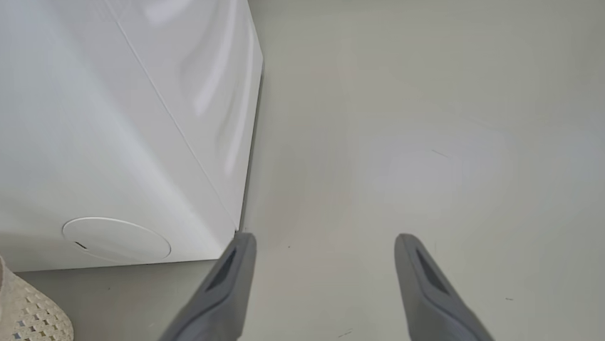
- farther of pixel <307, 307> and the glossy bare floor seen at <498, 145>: glossy bare floor seen at <498, 145>
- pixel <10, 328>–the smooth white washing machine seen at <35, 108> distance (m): 0.214
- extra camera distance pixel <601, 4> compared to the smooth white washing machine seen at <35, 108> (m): 0.349
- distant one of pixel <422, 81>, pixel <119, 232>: pixel <422, 81>
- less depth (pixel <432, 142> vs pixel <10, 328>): pixel <10, 328>
